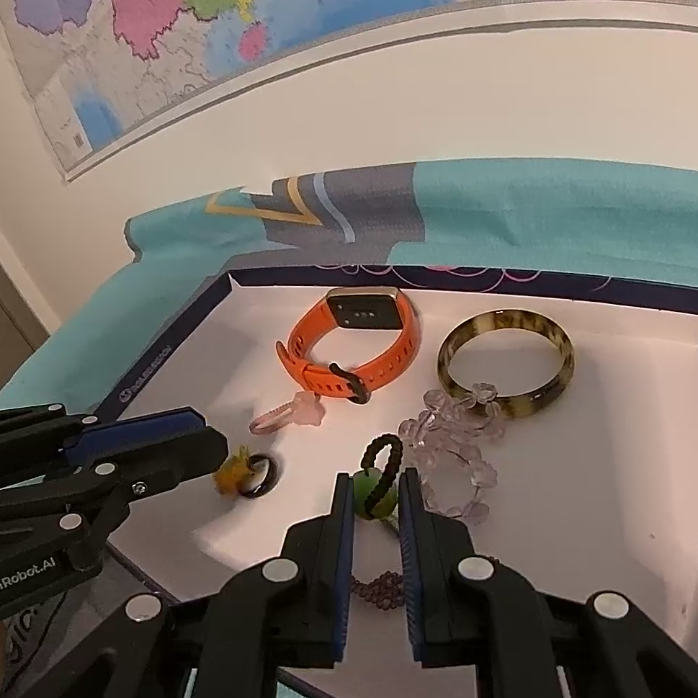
**Question:** Fingers open to 0.091 m. Is the watch too wide for them? Reply YES or NO.
**Answer:** NO

**Question:** For the watch to end up at the cloth seen at (540, 212), does it shift right or left?
**Answer:** Right

**Question:** Along the camera's depth axis, is the cloth seen at (540, 212) closer or farther than the green bead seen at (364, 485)?
**Answer:** Farther

**Question:** Taking the cloth seen at (540, 212) as the fixed target, in which direction, right or left, must the green bead travel within the frame?
**Answer:** Right

**Question:** Starting at the green bead in the picture, would you move down or up to reach the watch?
**Answer:** Up

**Question:** From the camera's point of view, does the green bead need to move closer or farther to get to the watch?
**Answer:** Farther

